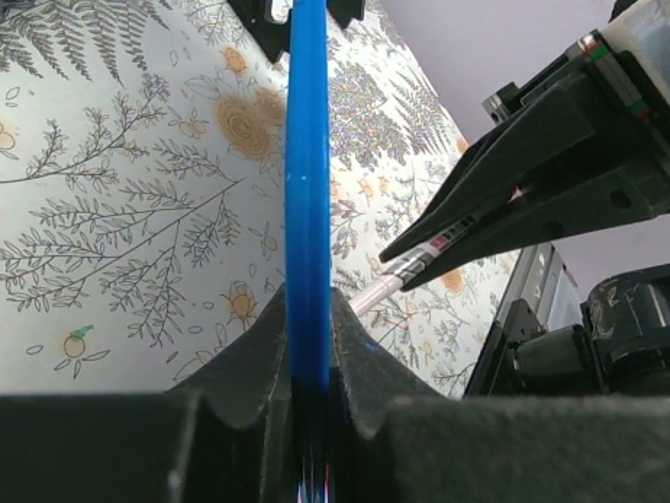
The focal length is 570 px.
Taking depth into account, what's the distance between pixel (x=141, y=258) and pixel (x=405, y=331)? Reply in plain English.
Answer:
~20.0 cm
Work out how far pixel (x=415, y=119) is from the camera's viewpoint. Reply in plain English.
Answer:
It's 56.8 cm away.
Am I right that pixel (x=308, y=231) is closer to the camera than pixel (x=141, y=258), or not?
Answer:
Yes
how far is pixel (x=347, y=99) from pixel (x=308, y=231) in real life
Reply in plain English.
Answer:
Looks like 40.8 cm.
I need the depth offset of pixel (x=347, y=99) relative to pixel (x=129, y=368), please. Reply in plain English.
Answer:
Roughly 25.0 cm farther from the camera.
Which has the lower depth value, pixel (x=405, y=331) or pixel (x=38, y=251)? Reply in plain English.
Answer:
Should be pixel (x=38, y=251).
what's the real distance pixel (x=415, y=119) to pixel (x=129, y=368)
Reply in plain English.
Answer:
They're about 42.1 cm apart.
